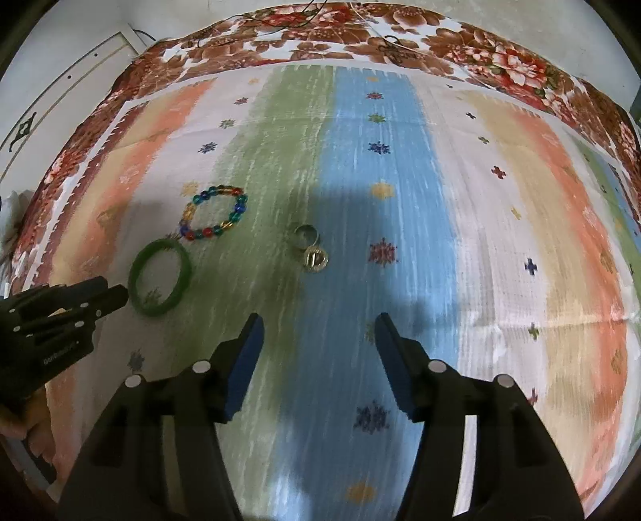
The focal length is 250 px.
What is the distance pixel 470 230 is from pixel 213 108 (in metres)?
0.37

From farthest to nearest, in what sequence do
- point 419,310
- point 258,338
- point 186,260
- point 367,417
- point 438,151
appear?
point 438,151 → point 186,260 → point 419,310 → point 367,417 → point 258,338

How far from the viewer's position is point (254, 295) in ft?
0.57

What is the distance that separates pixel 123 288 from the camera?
0.499ft

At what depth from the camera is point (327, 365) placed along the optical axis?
0.490 ft

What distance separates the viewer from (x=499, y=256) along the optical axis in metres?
0.17

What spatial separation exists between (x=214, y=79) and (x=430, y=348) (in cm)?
53.5

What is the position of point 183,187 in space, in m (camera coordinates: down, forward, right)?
(-0.076, 0.226, -0.147)

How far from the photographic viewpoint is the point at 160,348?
0.16 meters

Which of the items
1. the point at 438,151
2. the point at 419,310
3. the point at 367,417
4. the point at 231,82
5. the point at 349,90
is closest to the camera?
the point at 367,417

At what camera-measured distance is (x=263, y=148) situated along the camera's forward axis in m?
0.24

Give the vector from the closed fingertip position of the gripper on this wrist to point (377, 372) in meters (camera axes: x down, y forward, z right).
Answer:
(0.037, 0.015, 0.035)

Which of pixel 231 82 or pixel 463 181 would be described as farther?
pixel 231 82

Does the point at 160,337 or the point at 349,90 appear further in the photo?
the point at 349,90

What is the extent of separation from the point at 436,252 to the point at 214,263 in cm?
17.7

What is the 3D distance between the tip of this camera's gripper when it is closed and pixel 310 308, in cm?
3.9

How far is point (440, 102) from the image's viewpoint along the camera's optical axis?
0.27 m

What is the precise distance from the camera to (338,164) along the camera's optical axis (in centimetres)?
22.1

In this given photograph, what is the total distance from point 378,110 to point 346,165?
0.372ft

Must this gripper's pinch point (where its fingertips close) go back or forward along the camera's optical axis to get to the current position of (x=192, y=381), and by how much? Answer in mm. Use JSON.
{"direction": "back", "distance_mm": 63}

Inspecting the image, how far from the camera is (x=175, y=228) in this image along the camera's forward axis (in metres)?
0.21

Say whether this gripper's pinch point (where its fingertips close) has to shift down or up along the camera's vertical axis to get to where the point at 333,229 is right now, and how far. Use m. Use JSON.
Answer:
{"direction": "up", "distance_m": 0.060}

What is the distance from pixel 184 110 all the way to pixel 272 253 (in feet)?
1.07

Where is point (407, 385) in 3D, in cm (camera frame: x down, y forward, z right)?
(4.1, 6.9, 2.8)

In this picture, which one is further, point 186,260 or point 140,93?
point 140,93

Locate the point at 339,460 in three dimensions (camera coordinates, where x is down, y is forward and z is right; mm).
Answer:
(130, 119, 12)

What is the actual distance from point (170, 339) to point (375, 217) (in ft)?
0.63
